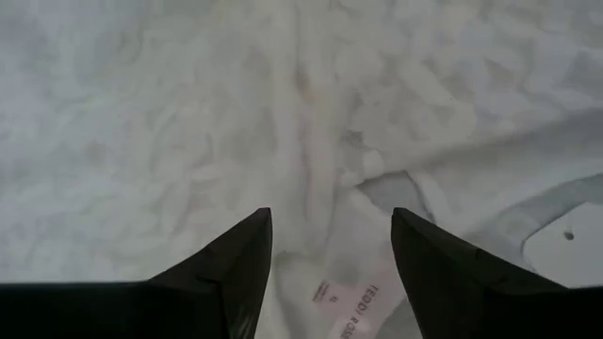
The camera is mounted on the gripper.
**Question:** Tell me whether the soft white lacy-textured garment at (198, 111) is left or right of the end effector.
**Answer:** Left

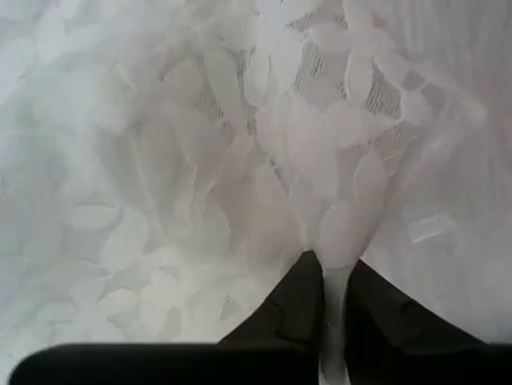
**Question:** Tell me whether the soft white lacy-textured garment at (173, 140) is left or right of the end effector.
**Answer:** Left

